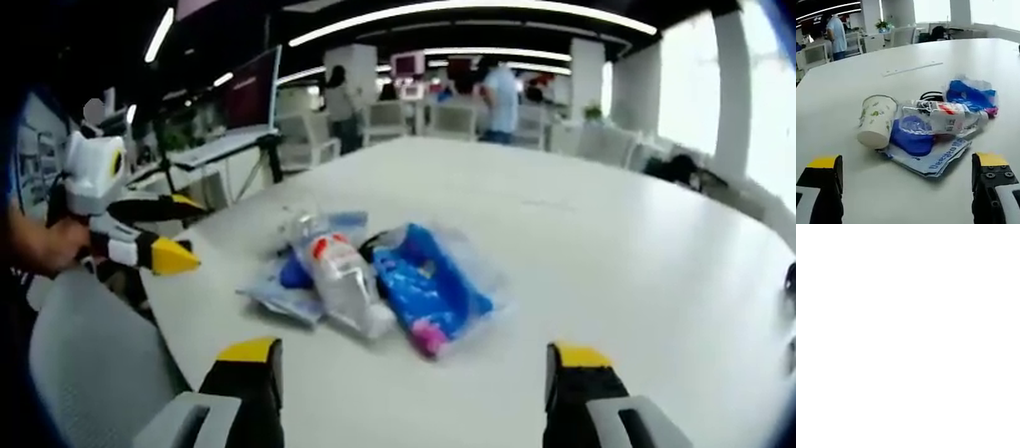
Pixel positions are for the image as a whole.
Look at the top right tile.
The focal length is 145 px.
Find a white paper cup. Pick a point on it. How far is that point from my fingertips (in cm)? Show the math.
Where the fingertips would meet: at (900, 151), depth ≈ 12.4 cm
White paper cup: at (874, 121), depth ≈ 22.5 cm
Ahead = object depth − fingertip depth = 22.5 − 12.4 = 10.1 cm
Right of the fingertips ≈ -4.2 cm
Down from the fingertips ≈ -0.9 cm
Straight-line distance = √(ahead² + right² + down²) = √(10.1² + (-4.2)² + (-0.9)²) = 11.0 cm
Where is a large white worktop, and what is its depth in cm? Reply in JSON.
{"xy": [874, 73], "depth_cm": 62.0}
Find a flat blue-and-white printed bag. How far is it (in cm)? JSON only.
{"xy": [932, 158], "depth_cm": 21.5}
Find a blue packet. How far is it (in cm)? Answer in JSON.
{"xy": [970, 96], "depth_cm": 32.3}
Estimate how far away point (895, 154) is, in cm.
22.8
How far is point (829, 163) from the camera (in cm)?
8.8
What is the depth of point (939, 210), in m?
0.14
